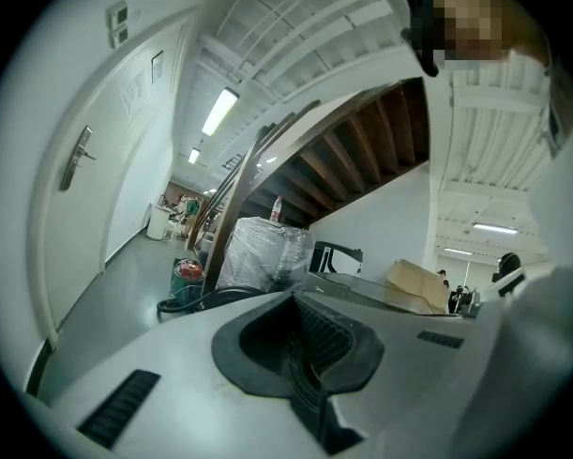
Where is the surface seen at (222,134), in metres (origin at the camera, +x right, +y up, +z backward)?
(-1.280, 1.886, -2.368)

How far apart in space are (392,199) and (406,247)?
653mm

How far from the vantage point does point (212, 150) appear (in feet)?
9.957

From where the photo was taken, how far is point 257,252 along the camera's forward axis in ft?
3.252

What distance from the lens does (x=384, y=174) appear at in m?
1.656

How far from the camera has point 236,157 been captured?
117.44 inches

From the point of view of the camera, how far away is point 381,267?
5.110 feet

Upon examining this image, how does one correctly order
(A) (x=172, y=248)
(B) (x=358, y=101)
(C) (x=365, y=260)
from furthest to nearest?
(A) (x=172, y=248), (C) (x=365, y=260), (B) (x=358, y=101)

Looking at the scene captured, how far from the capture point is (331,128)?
1005 mm

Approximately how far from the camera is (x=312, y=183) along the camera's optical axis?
5.681 ft

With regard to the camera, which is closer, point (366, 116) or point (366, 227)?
point (366, 116)

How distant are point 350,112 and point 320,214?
1.552m

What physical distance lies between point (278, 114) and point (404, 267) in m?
2.145

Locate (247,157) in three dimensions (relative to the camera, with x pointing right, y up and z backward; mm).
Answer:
(-509, 928, -1666)

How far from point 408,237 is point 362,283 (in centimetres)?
122.4

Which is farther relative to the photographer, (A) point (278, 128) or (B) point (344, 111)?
(A) point (278, 128)

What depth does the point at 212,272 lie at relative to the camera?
1.500 meters

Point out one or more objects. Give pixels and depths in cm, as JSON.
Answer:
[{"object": "red-and-green canister", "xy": [187, 273], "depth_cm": 114.3}]
